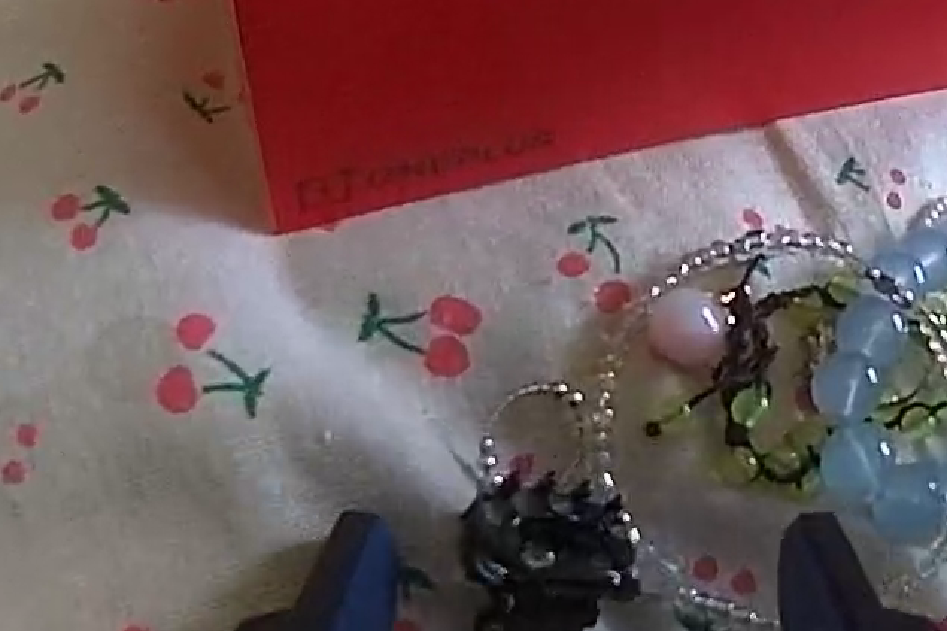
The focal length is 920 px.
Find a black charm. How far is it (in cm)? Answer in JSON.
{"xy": [549, 555], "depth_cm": 11.7}
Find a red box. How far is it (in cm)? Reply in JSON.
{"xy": [434, 51], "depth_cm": 11.6}
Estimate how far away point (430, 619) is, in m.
0.117
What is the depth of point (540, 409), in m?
0.135
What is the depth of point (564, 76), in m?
0.132
